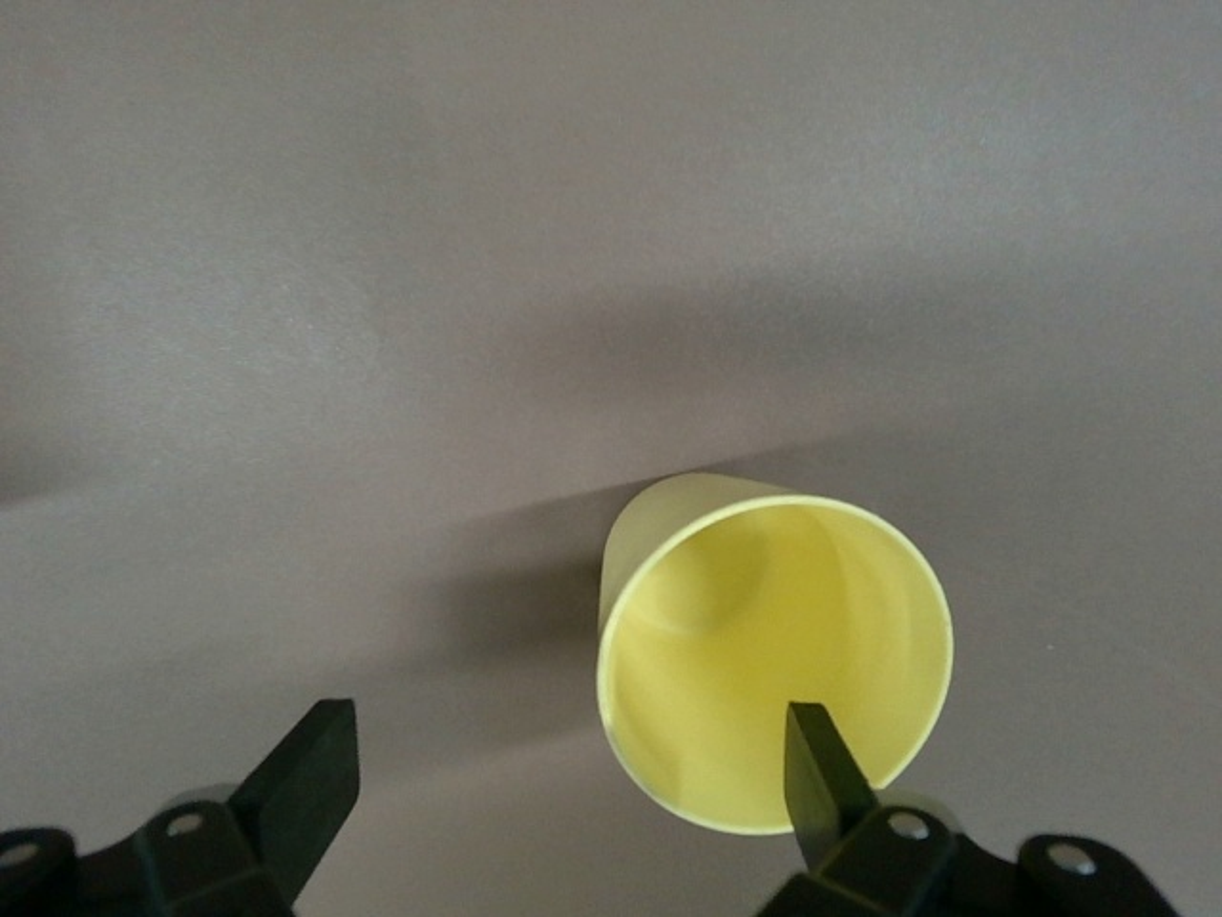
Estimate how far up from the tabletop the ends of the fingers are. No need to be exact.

69 mm.

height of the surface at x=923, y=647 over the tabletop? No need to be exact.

74 mm.

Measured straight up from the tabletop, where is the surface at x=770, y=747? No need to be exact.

57 mm.

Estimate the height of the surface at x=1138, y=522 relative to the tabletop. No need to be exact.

0 mm.

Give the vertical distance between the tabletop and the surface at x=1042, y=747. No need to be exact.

0 mm.

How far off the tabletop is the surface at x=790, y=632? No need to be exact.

27 mm.

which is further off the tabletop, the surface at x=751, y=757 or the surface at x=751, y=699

The surface at x=751, y=757.

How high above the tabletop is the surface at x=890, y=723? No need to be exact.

72 mm.

